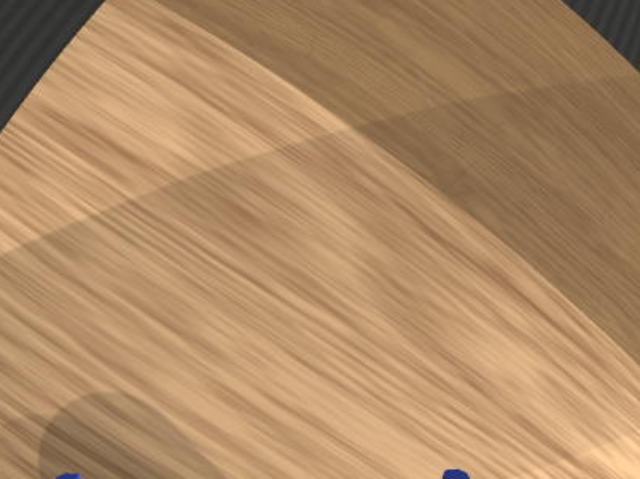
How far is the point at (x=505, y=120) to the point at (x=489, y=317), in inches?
They're about 4.7 inches apart.
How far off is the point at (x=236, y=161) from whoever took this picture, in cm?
28.8 centimeters.
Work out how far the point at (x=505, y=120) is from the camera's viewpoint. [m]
0.327 meters, roughly.
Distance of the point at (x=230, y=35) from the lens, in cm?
The depth is 29.6 centimeters.
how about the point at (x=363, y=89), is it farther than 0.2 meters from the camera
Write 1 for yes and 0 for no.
1
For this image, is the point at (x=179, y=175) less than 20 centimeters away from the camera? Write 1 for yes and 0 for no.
0
